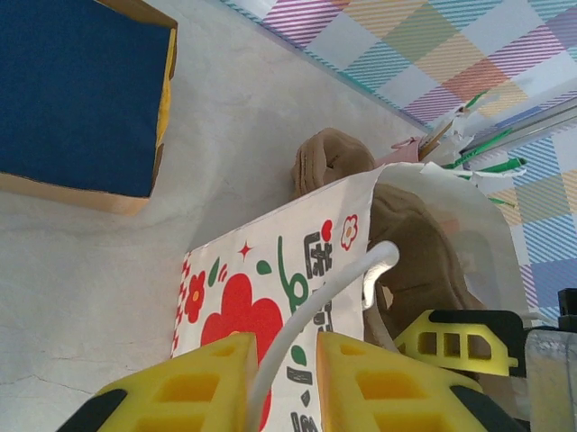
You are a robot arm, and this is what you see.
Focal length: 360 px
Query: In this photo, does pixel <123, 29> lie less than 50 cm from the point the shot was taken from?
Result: Yes
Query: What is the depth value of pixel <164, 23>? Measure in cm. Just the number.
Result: 37.0
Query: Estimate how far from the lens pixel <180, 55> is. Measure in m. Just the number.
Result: 0.435
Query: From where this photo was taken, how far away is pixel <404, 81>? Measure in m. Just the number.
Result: 0.669
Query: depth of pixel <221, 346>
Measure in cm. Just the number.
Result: 8.0
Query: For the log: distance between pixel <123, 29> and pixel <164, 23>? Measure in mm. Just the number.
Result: 42
